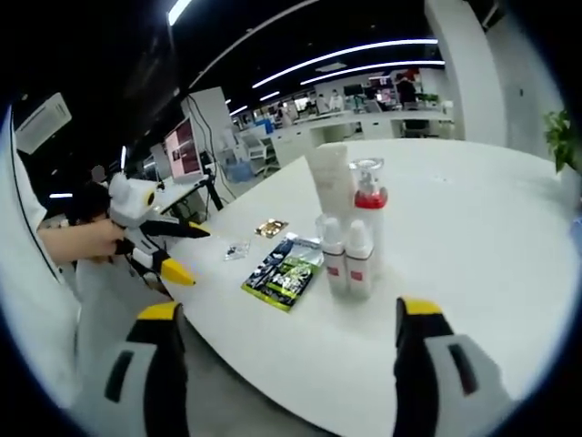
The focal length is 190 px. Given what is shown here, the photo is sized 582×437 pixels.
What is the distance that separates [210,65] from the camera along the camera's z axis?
8.676ft

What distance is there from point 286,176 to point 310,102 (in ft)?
16.259

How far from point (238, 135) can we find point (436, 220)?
3862mm

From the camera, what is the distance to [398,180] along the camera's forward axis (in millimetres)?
479

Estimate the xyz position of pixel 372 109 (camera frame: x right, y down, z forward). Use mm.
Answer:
(1543, -2005, 2896)

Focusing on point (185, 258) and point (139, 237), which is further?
point (185, 258)

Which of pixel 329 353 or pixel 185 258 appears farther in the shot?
pixel 185 258

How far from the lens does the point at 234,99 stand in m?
4.515

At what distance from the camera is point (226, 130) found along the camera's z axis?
12.212 ft

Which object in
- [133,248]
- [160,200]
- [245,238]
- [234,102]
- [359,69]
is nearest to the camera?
[133,248]

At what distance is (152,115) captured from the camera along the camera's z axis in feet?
1.626

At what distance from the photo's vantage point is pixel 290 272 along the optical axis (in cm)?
31.0

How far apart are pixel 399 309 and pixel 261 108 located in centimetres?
570.3

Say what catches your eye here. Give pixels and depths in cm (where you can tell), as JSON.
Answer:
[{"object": "small clear sachet", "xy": [238, 249]}, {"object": "gold sachet", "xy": [271, 227], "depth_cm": 47.0}]

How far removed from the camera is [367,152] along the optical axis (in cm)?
78.1

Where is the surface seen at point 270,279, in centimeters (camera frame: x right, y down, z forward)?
(-3.2, 10.5, 31.0)

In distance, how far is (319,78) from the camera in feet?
13.784

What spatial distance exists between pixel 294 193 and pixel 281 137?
8.444 ft
